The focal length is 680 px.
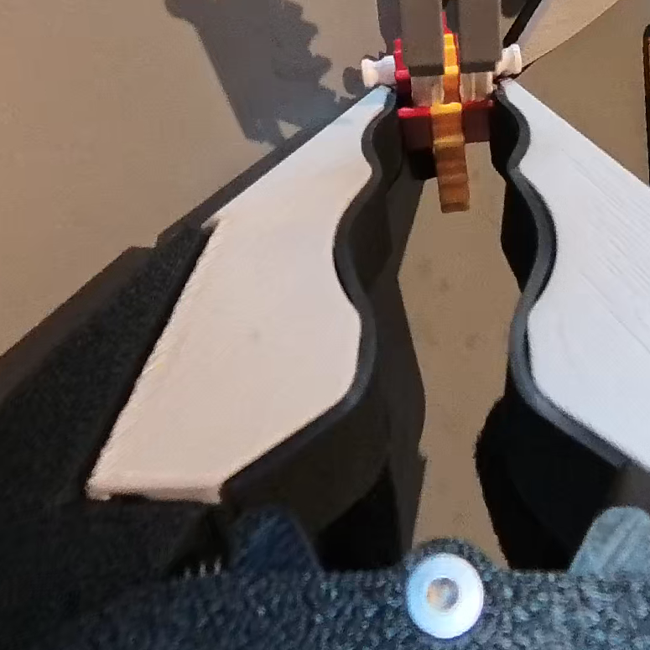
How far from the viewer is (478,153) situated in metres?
0.171

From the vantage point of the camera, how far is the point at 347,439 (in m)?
0.074

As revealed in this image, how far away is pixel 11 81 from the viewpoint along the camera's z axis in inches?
3.80

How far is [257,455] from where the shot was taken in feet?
0.237

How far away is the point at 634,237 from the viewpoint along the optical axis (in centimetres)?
8.5

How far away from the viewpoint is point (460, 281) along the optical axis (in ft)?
0.553
